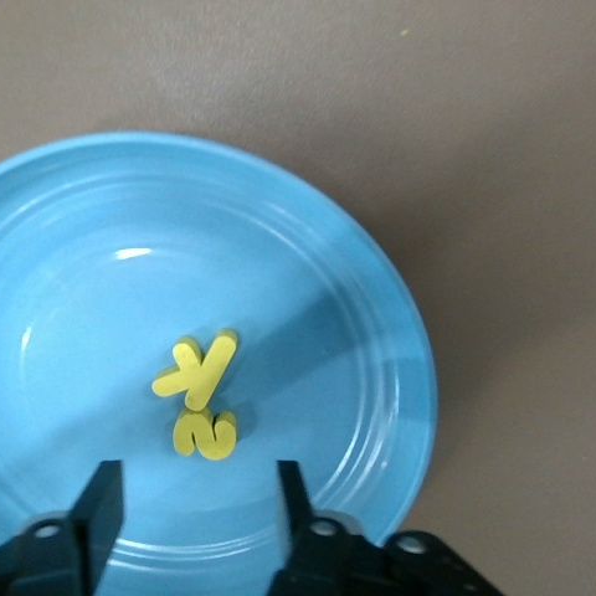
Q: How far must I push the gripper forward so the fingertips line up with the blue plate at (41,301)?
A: Approx. 1.8 cm.
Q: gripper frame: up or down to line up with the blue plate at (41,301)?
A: Up.
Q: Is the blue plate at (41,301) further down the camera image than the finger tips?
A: No.
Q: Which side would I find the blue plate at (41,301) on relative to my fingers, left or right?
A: Left.
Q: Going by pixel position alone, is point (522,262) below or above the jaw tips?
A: Above.
